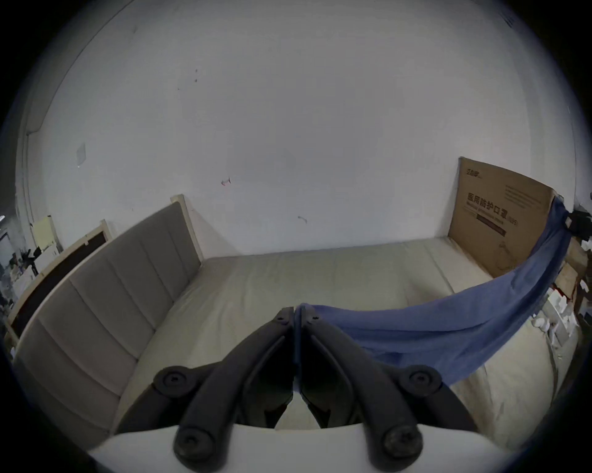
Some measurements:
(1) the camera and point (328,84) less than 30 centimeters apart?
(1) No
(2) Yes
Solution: 1
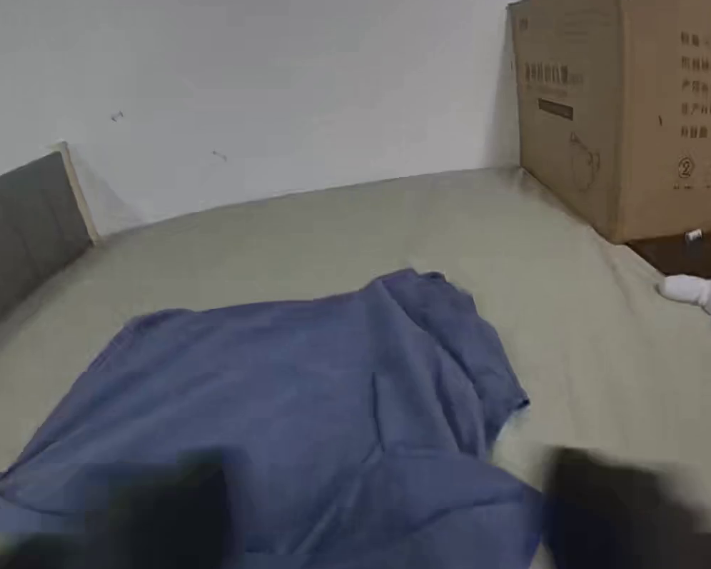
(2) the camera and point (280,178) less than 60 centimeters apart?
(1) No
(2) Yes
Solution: 1
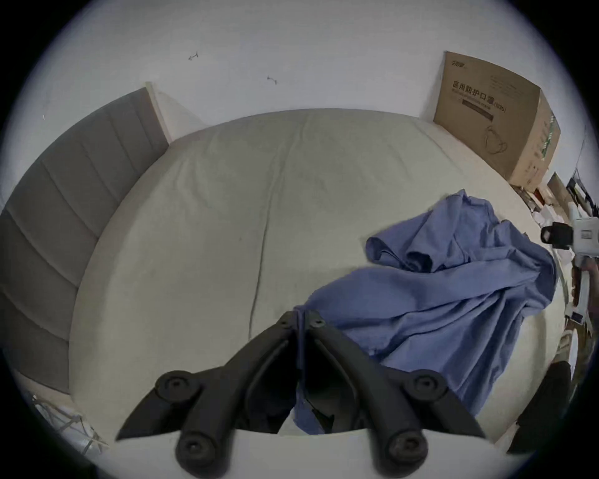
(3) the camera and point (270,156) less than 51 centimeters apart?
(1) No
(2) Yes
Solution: 2
